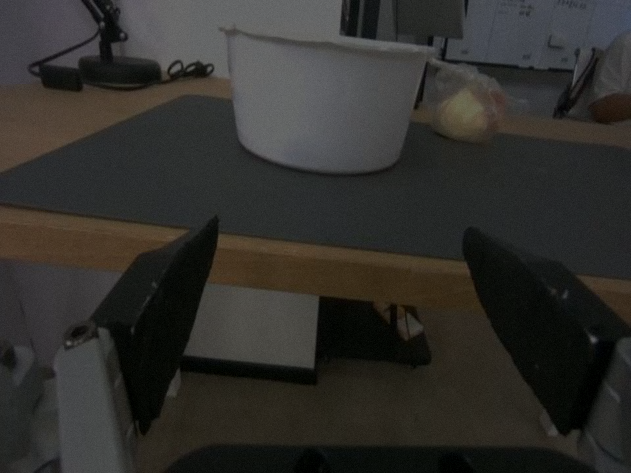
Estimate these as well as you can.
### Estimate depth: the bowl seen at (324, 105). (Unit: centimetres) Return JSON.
{"estimate_cm": 28.0}

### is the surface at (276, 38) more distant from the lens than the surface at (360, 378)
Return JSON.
{"estimate": false}

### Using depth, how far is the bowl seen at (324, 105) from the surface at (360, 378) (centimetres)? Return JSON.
{"estimate_cm": 104.4}

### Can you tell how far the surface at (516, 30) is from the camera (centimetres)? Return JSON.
{"estimate_cm": 253.5}

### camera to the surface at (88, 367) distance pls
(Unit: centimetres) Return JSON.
{"estimate_cm": 6.8}

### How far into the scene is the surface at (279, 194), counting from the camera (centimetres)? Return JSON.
{"estimate_cm": 27.4}

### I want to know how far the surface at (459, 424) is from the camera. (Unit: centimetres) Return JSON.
{"estimate_cm": 108.3}

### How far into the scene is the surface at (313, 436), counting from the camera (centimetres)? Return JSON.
{"estimate_cm": 100.4}

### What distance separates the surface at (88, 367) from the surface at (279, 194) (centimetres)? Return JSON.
{"estimate_cm": 21.2}

